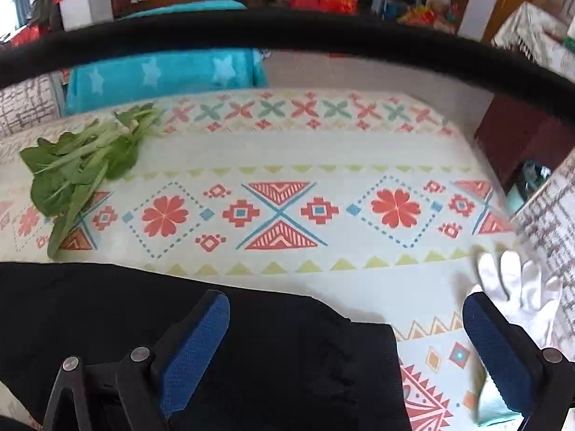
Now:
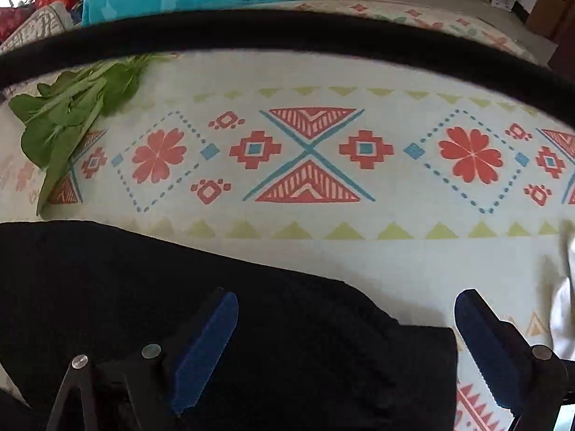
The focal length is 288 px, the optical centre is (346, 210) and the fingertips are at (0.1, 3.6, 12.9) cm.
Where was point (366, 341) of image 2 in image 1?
[330, 333]
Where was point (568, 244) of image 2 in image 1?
[477, 262]
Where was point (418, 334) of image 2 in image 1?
[366, 328]
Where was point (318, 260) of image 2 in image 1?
[292, 286]
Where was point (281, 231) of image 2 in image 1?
[266, 268]
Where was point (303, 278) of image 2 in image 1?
[281, 296]
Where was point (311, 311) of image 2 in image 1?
[290, 316]
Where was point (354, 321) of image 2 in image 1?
[320, 321]
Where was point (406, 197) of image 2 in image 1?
[349, 241]
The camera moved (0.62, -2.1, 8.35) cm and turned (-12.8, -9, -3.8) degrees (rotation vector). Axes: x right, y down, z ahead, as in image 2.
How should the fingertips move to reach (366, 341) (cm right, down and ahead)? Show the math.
Match in image 1: (330, 333)
Lens distortion: small
Corrected for the turn = (330, 333) rotated by (12.8, 9, 3.8) degrees = (370, 263)
Shift in y = 263 - 341 = -78 px
Pixels from centre = 263 - 210 = 53 px
Depth = (focal length * move down - pixels from centre * move ahead) / shift = (288 * (-2.1) - 53 * 8.35) / (-78) = (-604.8 - 442.55) / (-78) = -1047.35 / (-78) = 13.4 cm
Right of the camera ~ 1.0 cm
Down from the camera ~ 6.7 cm
Offset = (right, down, depth) - fingertips = (1.0, 6.7, 13.4) - (0.1, 3.6, 12.9) = (0.9, 3.1, 0.5) cm
Between the fingers? no
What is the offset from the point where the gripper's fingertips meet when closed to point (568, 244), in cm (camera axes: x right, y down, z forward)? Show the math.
Match in image 1: (477, 262)
Lens distortion: too large to triangulate
Depth by eye ~ 17.0 cm
Right of the camera ~ 16.8 cm
Down from the camera ~ 2.6 cm
Offset = (right, down, depth) - fingertips = (16.8, 2.6, 17.0) - (0.1, 3.6, 12.9) = (16.7, -1.0, 4.1) cm
Between the fingers? no
